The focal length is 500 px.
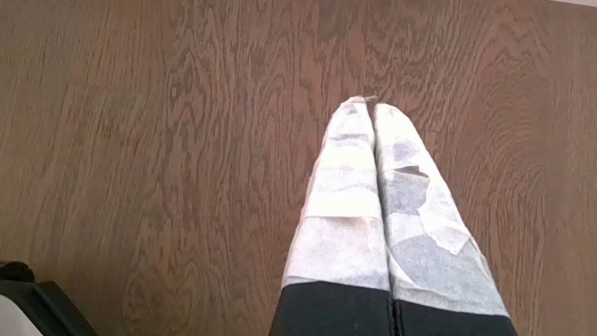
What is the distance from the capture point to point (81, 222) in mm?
641

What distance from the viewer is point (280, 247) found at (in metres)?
0.642

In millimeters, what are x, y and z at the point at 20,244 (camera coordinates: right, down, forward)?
(-341, 94, 635)

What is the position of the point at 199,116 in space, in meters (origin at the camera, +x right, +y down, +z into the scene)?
(-0.128, -0.068, 0.662)

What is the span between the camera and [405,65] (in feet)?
2.216

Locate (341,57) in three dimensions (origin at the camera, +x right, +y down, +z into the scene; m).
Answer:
(0.060, -0.152, 0.675)

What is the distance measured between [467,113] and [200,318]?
43.7cm

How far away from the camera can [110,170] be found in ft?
2.134

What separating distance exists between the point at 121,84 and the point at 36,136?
12.5 centimetres

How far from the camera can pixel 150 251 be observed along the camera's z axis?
25.08 inches

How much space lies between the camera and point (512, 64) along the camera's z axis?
679 millimetres

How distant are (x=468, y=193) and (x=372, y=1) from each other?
29.5cm

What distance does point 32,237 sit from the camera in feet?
2.090

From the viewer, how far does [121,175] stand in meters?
0.650

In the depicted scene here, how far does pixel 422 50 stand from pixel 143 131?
0.390 meters

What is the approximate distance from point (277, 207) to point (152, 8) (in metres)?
0.320

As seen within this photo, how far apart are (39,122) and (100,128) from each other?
7.8 cm

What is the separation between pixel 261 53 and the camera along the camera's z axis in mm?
674
